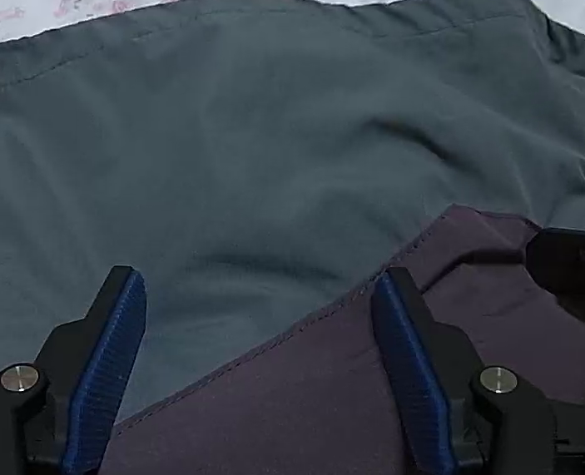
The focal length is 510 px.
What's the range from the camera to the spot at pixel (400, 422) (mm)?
102 mm.
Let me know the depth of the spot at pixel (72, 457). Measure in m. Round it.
0.06 m.
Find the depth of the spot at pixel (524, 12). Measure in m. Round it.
0.19 m.
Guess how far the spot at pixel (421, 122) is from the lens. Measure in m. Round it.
0.15 m.
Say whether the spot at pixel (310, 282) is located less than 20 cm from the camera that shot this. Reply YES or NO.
YES.
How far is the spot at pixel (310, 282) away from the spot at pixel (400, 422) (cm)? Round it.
4 cm.
